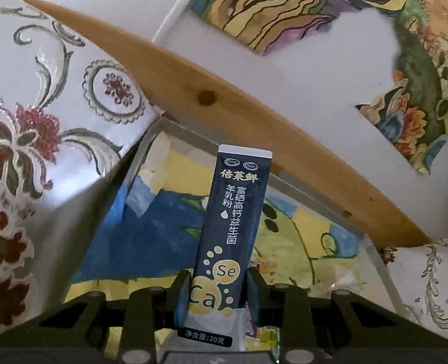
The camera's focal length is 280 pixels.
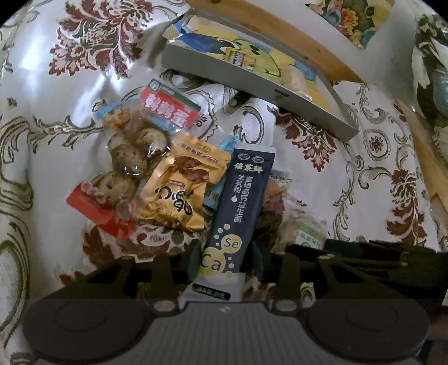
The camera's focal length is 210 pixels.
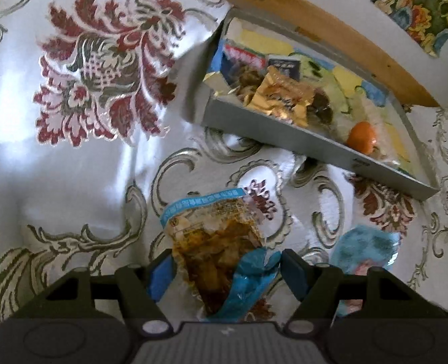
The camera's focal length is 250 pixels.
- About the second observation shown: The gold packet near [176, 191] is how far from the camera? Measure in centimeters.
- 17.3 centimetres
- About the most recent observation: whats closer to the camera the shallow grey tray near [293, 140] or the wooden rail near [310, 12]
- the shallow grey tray
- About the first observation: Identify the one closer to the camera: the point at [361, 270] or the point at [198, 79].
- the point at [198, 79]
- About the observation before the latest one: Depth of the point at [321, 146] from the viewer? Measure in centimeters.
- 28.9 centimetres
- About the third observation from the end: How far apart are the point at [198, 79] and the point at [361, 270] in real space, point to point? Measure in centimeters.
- 34.2 centimetres
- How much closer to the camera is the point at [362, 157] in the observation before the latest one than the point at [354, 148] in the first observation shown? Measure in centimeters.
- 8.9 centimetres
